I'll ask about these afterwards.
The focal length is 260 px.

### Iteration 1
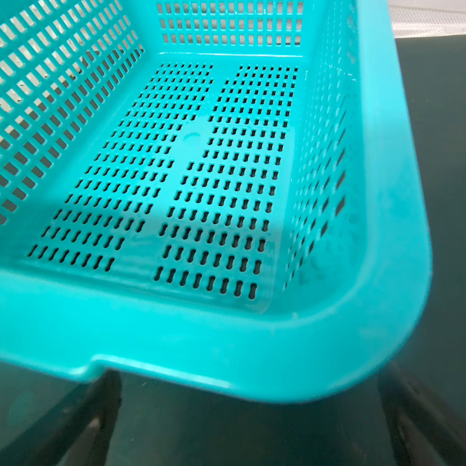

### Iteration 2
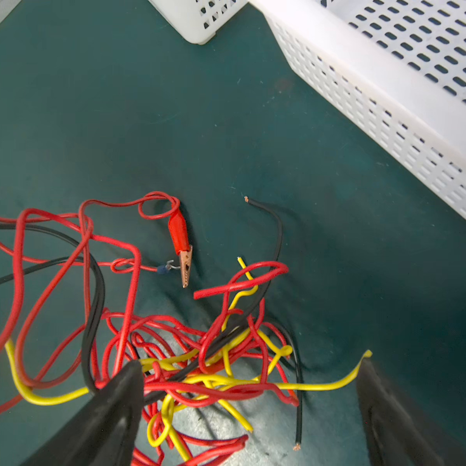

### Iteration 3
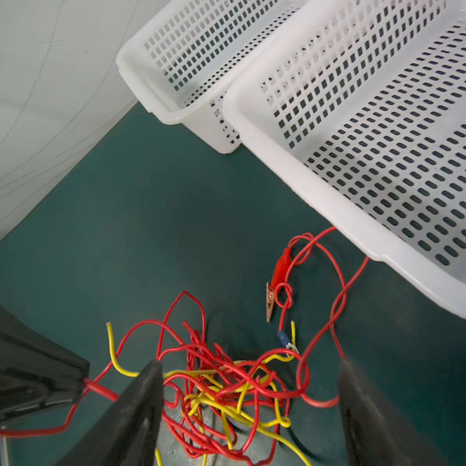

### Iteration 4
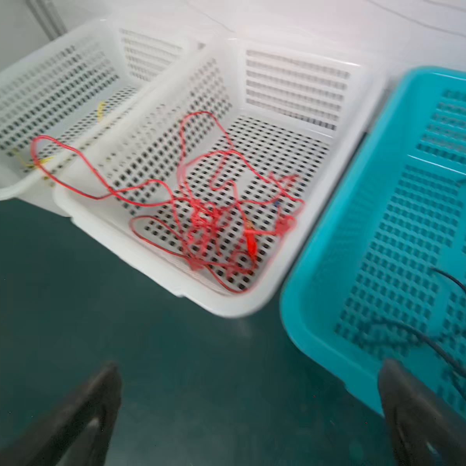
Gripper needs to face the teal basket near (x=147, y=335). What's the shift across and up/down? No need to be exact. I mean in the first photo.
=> Correction is 2 centimeters to the left and 5 centimeters up.
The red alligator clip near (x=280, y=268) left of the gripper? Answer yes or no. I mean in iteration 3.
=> no
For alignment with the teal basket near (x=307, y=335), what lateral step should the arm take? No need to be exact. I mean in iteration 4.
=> Best guess: 4 centimeters to the right.
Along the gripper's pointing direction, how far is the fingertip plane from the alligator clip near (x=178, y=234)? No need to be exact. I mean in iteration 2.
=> 12 centimeters along the approach axis.
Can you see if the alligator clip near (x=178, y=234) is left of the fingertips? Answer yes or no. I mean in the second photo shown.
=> yes
